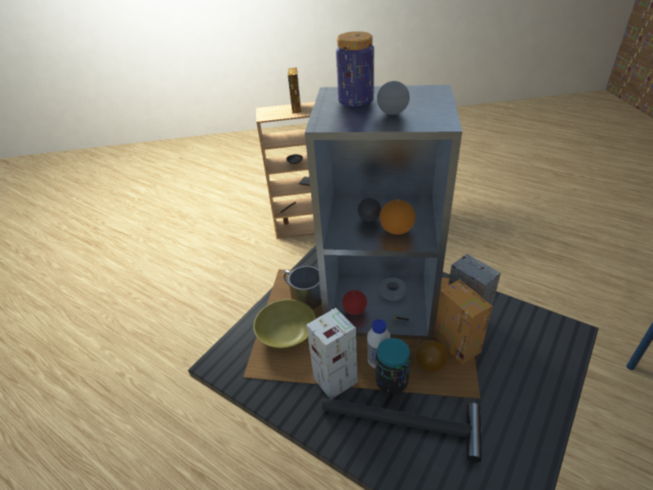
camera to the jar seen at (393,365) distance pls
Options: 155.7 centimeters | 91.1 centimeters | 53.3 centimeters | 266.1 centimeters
91.1 centimeters
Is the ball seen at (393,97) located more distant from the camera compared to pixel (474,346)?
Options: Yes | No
No
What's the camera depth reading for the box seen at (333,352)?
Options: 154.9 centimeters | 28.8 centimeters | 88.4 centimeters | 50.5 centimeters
88.4 centimeters
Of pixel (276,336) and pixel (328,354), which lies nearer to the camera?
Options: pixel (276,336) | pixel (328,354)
pixel (328,354)
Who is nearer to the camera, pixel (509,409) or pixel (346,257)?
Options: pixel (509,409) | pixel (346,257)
pixel (509,409)
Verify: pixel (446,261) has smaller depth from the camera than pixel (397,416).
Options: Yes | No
No
